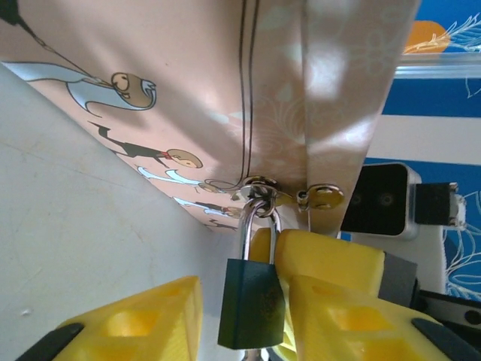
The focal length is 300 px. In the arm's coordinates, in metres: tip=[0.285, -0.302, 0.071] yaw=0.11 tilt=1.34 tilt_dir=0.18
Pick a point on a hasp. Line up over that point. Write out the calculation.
Hasp: pixel (259, 184)
Where the gripper would land: (245, 290)
Gap right in the picture ≈ 0.020 m
Gap up in the picture ≈ 0.028 m
Picture right, in the arm's axes = (cos(yaw), sin(yaw)) = (cos(0.11), sin(0.11)) = (0.994, 0.110)
Picture up, in the arm's axes = (-sin(yaw), cos(yaw)) = (-0.110, 0.994)
Move = gap right × picture right + gap up × picture up = 0.020 × (0.994, 0.110) + 0.028 × (-0.110, 0.994) = (0.017, 0.030) m
New position = tip + move = (0.285, -0.302) + (0.017, 0.030) = (0.302, -0.272) m
Length of the move = √(0.017² + 0.030²) = 0.034 m
Lined up before the move (within 0.02 m)? 0.034 ≥ 0.02, so no
